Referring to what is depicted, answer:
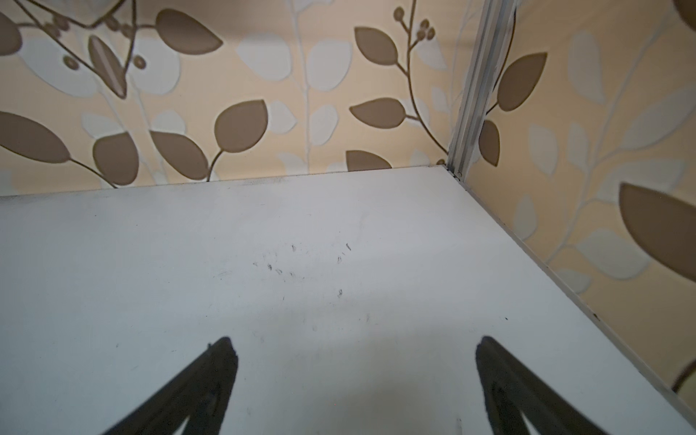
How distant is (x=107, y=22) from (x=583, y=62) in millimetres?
629

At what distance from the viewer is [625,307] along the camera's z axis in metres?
0.272

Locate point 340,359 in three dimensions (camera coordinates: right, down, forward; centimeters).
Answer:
(-1.4, 12.0, 21.1)

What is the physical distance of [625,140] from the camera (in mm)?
262

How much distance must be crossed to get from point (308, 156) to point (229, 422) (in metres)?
0.398

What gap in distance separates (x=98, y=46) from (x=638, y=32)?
2.185 ft

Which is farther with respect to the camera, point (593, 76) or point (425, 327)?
point (593, 76)

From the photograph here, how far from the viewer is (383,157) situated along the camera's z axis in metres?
0.519

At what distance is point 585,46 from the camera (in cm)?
29.4

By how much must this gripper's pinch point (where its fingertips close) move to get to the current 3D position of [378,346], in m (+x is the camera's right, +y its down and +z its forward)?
(0.021, 0.064, 0.125)

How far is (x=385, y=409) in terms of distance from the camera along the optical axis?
0.604ft

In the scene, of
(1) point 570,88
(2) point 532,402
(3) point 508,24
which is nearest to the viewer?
(2) point 532,402

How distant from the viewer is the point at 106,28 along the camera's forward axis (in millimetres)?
341

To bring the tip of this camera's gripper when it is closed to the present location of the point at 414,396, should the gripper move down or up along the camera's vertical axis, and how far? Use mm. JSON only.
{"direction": "down", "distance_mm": 85}

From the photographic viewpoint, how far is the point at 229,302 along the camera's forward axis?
254mm

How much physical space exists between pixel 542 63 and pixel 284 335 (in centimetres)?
47.1

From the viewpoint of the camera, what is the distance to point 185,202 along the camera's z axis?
0.397 meters

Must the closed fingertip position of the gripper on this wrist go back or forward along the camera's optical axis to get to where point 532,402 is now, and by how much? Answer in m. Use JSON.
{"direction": "back", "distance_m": 0.023}

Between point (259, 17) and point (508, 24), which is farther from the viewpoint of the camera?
point (508, 24)

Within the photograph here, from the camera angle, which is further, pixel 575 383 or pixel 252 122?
pixel 252 122

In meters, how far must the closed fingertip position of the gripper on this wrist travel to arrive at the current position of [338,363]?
0.136

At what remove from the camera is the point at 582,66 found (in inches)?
11.77

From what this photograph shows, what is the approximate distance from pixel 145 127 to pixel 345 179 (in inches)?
13.81

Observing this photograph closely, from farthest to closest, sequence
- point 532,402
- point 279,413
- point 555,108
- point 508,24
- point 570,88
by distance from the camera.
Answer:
point 508,24, point 555,108, point 570,88, point 279,413, point 532,402

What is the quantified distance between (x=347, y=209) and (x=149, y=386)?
0.278 meters

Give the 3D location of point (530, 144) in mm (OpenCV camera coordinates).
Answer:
(269, -98, 378)

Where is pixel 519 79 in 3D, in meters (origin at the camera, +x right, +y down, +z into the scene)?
(0.260, -0.198, 0.391)
